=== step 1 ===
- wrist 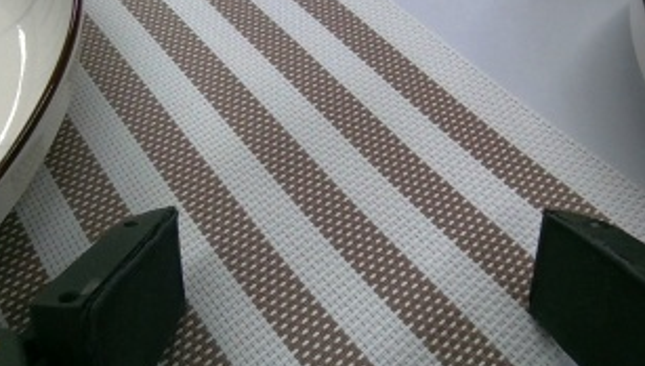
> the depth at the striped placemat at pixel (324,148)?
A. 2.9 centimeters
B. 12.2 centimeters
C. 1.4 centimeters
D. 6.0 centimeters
B
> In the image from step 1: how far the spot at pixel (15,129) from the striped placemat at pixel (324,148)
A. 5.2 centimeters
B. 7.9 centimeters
B
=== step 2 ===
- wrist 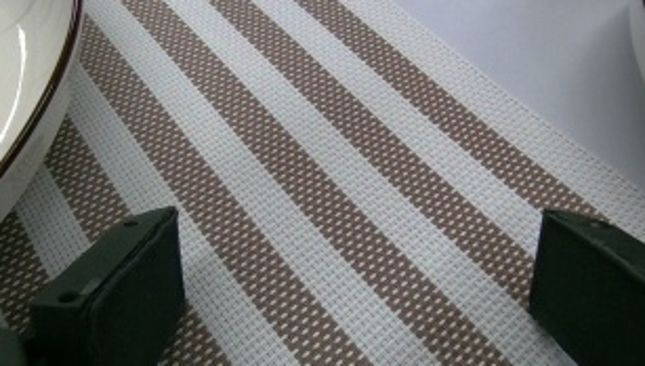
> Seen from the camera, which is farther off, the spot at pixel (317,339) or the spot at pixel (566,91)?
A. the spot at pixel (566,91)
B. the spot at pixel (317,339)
A
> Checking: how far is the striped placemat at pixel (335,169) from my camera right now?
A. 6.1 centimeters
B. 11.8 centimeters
B
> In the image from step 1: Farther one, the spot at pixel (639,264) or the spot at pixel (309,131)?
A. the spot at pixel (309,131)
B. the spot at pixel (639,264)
A
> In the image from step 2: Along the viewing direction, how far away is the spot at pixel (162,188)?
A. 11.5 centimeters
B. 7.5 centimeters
A
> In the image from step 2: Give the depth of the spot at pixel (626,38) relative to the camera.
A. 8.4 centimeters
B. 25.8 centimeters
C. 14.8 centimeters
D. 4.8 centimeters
C
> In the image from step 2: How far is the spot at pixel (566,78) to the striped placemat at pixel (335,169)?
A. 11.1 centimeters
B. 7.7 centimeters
B
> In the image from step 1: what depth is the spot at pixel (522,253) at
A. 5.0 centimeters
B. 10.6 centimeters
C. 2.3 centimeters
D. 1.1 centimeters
B
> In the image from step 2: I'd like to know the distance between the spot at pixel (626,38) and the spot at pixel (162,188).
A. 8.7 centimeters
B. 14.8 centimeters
B
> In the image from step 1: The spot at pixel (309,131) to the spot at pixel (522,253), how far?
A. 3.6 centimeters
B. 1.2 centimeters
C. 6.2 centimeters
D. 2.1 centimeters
C
